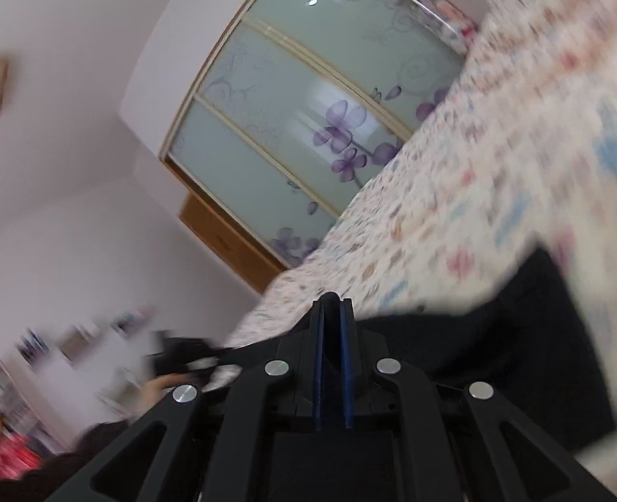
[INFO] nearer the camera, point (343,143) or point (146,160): point (343,143)
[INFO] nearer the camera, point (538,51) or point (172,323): point (538,51)
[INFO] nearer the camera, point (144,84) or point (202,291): point (144,84)
